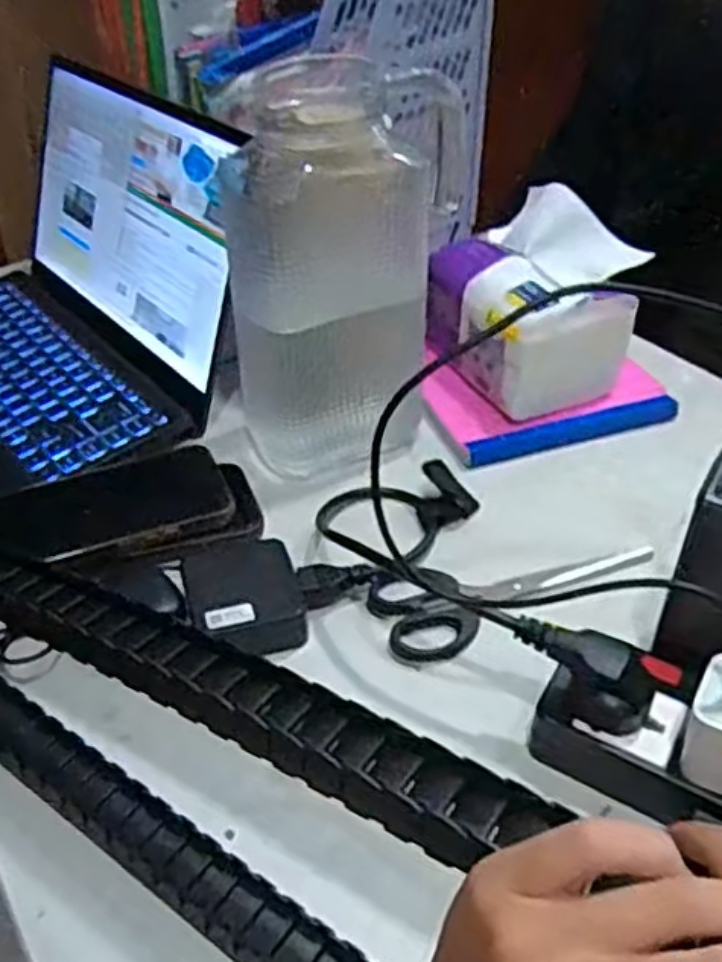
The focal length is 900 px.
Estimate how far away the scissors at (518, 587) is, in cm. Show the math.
Opposite edges: (369, 589), (651, 560)
Real size across the line of sight: about 16.2 cm
Size in pixels = sqrt((651 - 369)^2 + (589 - 560)^2) = 283 px
Depth = focal length * real size / size in pixels = 900 * 16.2 / 283 = 51.5 cm
